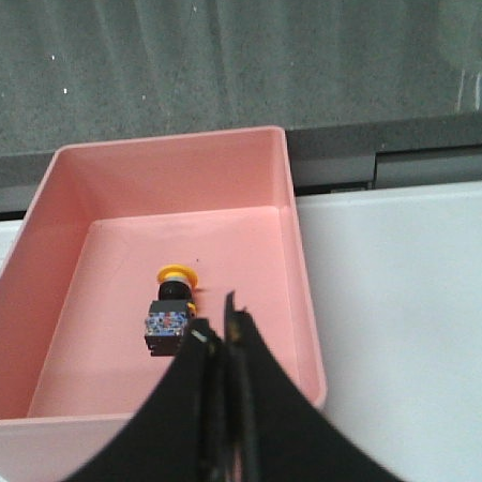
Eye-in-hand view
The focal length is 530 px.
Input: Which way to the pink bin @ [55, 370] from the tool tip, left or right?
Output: left
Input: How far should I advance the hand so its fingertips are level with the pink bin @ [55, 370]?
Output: 283 millimeters
